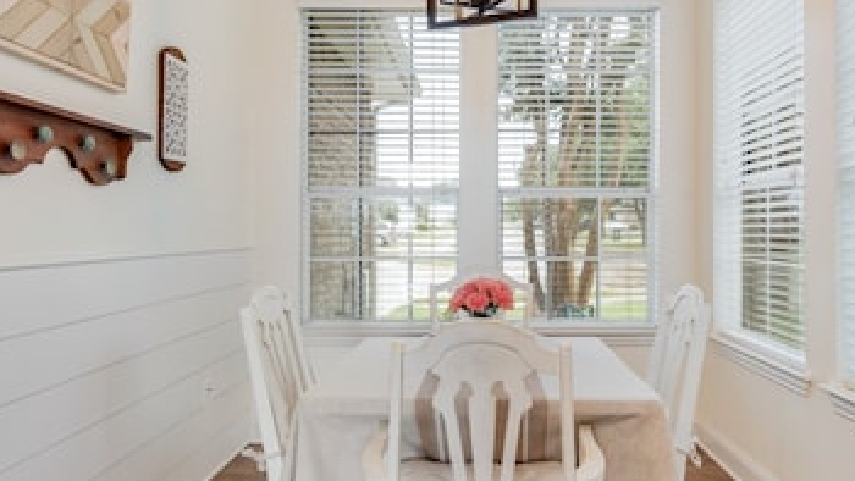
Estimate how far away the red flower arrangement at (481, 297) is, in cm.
226.9
